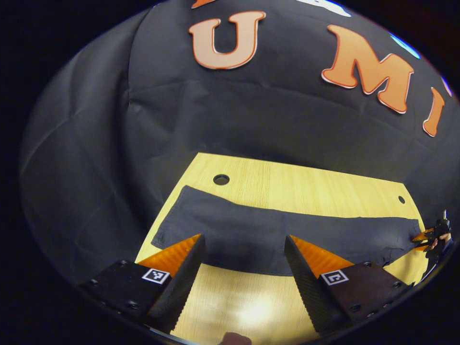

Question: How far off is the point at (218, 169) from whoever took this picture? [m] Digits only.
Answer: 0.486

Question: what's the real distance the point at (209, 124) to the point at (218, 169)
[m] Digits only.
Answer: 0.165

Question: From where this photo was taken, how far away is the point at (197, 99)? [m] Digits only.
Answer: 0.405

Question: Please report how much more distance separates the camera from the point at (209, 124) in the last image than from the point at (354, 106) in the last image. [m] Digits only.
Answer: 0.175

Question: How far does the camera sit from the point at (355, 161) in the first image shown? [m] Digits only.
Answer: 0.413

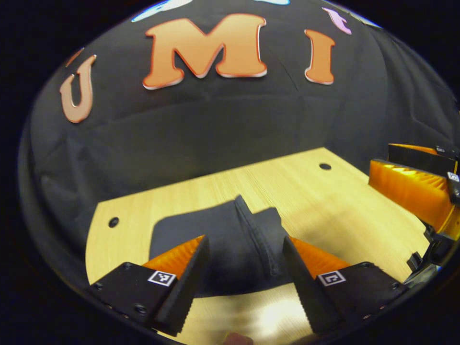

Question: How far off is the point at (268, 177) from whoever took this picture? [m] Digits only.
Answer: 0.494

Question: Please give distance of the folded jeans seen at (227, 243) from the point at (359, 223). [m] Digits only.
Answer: 0.333

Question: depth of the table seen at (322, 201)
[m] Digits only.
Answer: 0.355

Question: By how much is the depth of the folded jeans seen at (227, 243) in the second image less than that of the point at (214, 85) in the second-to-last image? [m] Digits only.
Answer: 0.080

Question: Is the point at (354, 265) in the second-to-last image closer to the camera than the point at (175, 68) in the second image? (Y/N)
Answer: Y.

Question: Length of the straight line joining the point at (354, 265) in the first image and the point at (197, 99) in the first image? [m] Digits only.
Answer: 0.506

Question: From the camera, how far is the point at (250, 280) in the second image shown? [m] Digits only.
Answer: 0.206

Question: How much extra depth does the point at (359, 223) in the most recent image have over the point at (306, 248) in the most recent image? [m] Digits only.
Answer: 0.157

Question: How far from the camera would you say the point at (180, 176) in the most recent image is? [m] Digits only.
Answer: 0.546

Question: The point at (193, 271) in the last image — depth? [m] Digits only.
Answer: 0.086

